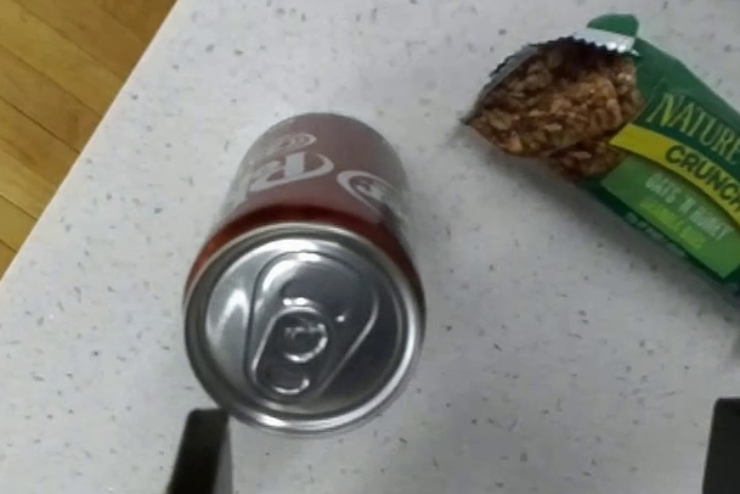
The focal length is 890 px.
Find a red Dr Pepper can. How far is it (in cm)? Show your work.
Pixel: (303, 302)
Edge pixels: (190, 273), (417, 273)
Size in the image = 417 - 190 = 227 px
True size ≈ 5.0 cm
Distance from the camera = focal length · true size / size in the image = 890 · 5.0 / 227 = 19.6 cm
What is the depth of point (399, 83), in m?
0.27
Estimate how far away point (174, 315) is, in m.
0.31
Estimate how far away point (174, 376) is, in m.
0.33
